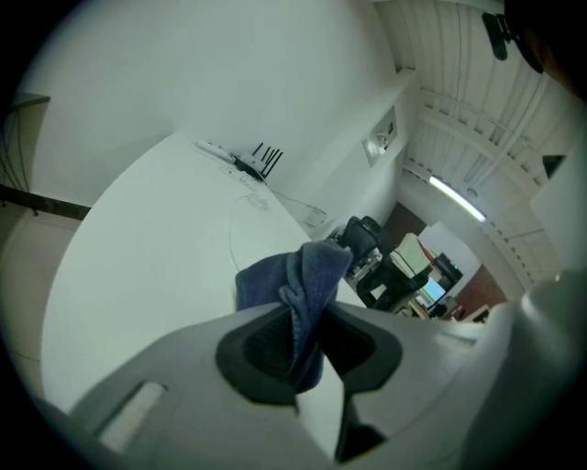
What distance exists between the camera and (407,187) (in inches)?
111.47

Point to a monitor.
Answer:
(429, 292)

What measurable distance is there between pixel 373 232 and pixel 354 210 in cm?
55.5

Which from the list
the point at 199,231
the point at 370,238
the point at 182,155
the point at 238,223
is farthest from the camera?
the point at 370,238

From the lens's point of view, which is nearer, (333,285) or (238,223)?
(333,285)

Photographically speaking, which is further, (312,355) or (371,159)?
(371,159)

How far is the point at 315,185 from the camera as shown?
48.41 inches

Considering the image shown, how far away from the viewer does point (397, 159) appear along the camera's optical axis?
215.9 cm

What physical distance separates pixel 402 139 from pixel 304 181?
1.53 meters

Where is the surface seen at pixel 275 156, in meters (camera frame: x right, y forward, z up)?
(-0.150, 0.802, 0.481)

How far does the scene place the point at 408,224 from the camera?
3756mm

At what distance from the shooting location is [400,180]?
9.525 feet

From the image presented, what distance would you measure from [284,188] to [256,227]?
36.92 inches

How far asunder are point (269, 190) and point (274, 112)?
55.0 cm

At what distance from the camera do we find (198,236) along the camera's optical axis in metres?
0.20

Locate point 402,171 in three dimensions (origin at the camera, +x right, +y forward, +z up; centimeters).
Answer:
(242.7, 267.0, 145.2)

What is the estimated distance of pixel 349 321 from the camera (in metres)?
0.07

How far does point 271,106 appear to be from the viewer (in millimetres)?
701
